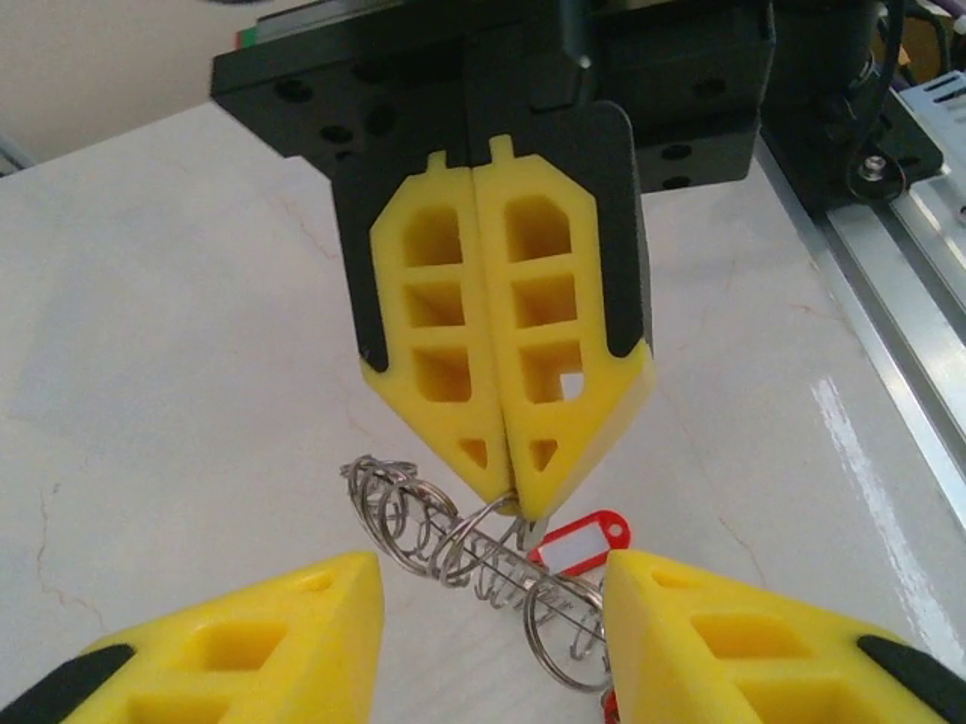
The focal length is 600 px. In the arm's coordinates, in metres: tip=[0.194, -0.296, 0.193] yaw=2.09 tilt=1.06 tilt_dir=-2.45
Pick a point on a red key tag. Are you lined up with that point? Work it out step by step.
Red key tag: at (581, 543)
Where the gripper would land, going straight down: (629, 680)
Error right in the picture ≈ -0.014 m
Error up in the picture ≈ 0.055 m
Picture right, in the arm's axes = (cos(yaw), sin(yaw)) = (cos(2.09), sin(2.09)) = (-0.496, 0.868)
Picture up, in the arm's axes = (-sin(yaw), cos(yaw)) = (-0.868, -0.496)
Move = error right × picture right + error up × picture up = -0.014 × (-0.496, 0.868) + 0.055 × (-0.868, -0.496) = (-0.041, -0.039) m
Goal = tip + move = (0.194, -0.296) + (-0.041, -0.039) = (0.153, -0.335) m
Length of the move = √((-0.041)² + (-0.039)²) = 0.057 m
Lined up (within 0.02 m)? 0.057 ≥ 0.02, so no
